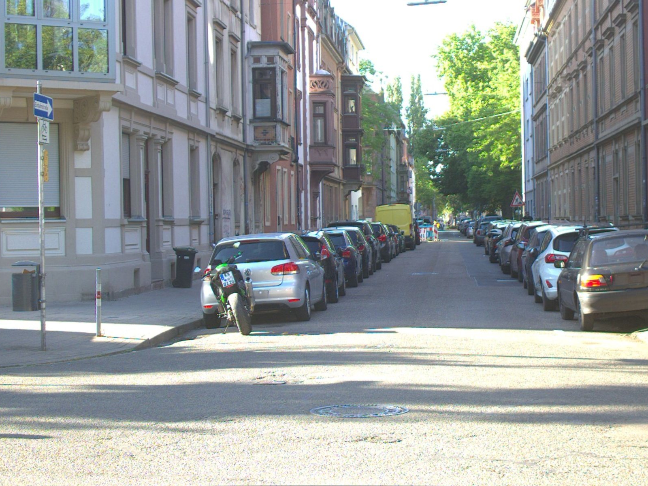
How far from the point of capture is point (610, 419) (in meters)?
10.8

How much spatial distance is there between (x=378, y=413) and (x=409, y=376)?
3223mm

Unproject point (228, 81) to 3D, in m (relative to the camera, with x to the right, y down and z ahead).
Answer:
(-2.74, -4.59, 39.63)

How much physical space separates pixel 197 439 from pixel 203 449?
23.3 inches

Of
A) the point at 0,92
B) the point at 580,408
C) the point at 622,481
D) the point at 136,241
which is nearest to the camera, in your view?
the point at 622,481

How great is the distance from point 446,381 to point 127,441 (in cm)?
460

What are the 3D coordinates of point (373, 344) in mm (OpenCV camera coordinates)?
(657, 1332, 18354)

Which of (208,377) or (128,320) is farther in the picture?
(128,320)

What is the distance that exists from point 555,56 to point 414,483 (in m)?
73.6

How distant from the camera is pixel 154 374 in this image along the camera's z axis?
1556cm

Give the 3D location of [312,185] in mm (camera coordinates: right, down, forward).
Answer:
(-503, -2574, 62797)

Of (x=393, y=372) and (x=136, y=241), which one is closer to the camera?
(x=393, y=372)

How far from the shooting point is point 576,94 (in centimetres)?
6569

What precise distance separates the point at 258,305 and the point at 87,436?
10.2 m

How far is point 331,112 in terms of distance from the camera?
67713mm

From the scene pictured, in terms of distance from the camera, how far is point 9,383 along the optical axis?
47.9ft

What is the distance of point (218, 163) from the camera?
124 ft

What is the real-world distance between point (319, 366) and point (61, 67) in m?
11.1

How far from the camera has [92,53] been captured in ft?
81.9

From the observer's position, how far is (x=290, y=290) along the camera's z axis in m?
22.1

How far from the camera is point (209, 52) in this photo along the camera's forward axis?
36.8 m

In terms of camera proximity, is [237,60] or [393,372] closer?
[393,372]

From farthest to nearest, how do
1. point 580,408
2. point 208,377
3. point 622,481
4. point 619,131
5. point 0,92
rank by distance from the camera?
1. point 619,131
2. point 0,92
3. point 208,377
4. point 580,408
5. point 622,481
